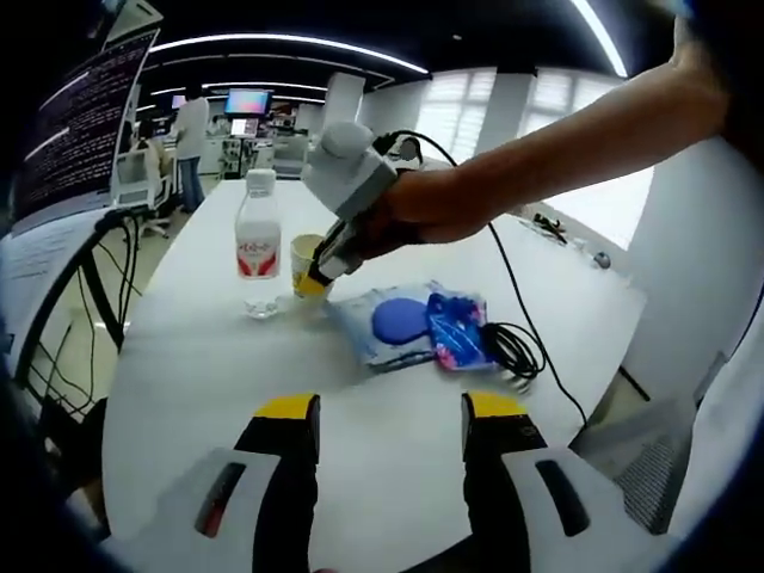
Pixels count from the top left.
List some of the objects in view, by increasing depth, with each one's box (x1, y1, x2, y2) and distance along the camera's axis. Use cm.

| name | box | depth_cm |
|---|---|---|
| clear plastic bottle | [235, 170, 282, 279] | 22.9 |
| yellow paper cup | [290, 234, 332, 297] | 31.8 |
| blue round object | [371, 297, 427, 346] | 33.2 |
| blue floral pouch | [426, 292, 495, 371] | 35.1 |
| black computer monitor | [224, 90, 271, 118] | 206.3 |
| black computer monitor | [230, 118, 259, 137] | 233.4 |
| white office chair | [272, 135, 309, 180] | 270.2 |

